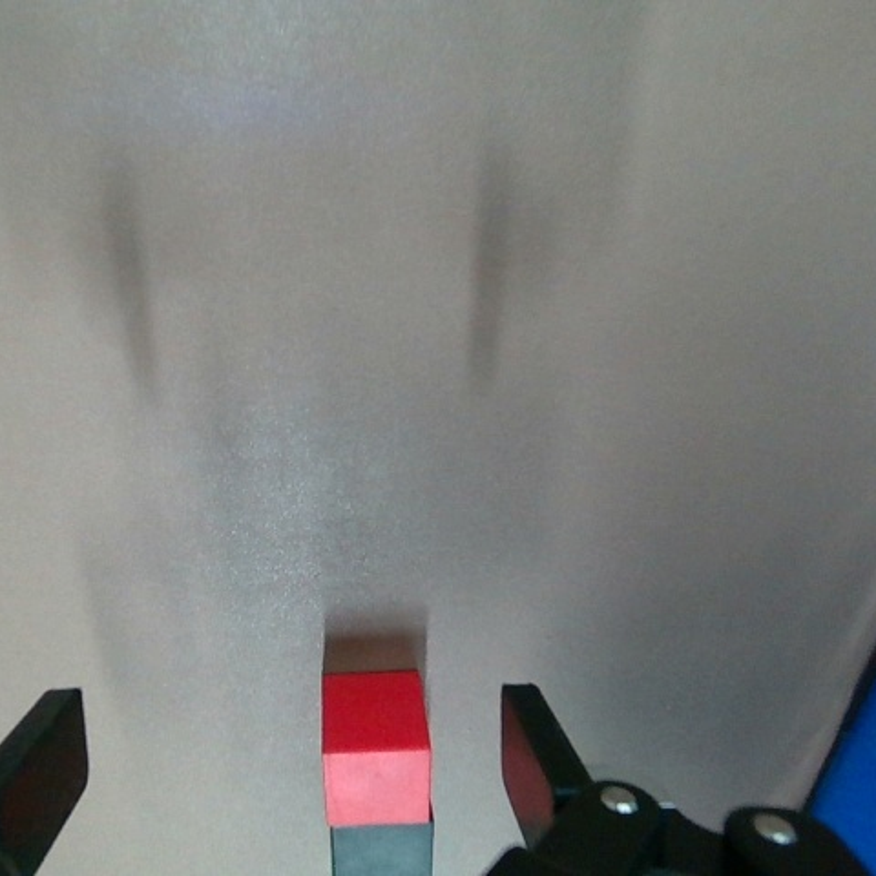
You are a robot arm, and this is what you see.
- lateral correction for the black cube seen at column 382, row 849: Right
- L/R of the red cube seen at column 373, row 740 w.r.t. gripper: Right
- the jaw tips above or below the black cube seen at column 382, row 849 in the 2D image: Above
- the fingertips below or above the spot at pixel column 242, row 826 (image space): Above
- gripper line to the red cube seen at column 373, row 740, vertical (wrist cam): 4.3cm down
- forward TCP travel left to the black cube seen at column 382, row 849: 6.9cm
